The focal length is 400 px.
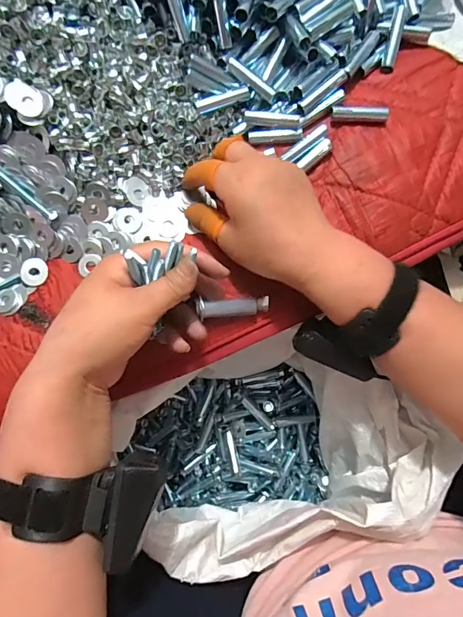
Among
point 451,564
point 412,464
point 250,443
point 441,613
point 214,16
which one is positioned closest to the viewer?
point 441,613

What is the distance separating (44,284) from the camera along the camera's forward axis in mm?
340

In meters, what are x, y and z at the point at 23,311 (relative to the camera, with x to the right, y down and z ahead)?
(-0.173, 0.002, 0.336)

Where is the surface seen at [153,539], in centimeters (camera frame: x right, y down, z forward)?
(-6.6, 19.5, 34.0)

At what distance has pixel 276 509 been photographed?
40.0cm

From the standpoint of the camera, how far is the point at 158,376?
1.084 ft

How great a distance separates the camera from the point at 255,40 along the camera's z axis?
0.347 meters

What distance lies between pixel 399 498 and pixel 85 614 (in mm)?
251

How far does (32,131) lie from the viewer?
1.071 ft

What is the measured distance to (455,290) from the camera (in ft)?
1.427

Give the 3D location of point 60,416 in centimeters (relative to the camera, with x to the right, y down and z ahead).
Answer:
(-10.3, 6.5, 24.2)

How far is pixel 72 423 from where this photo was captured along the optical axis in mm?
247

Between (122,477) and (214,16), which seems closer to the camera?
(122,477)

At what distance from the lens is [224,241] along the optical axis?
0.315 meters

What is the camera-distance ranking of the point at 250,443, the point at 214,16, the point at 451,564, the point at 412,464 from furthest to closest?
the point at 250,443
the point at 412,464
the point at 214,16
the point at 451,564

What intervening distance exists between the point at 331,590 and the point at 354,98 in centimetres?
38.7

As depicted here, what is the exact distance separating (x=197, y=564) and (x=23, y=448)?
21.6 cm

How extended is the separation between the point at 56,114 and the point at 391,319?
1.012ft

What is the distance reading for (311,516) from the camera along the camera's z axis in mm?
342

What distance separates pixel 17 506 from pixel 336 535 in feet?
0.899

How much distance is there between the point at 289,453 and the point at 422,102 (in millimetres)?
408

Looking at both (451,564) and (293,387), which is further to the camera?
(293,387)

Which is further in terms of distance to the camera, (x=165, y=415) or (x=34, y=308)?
(x=165, y=415)
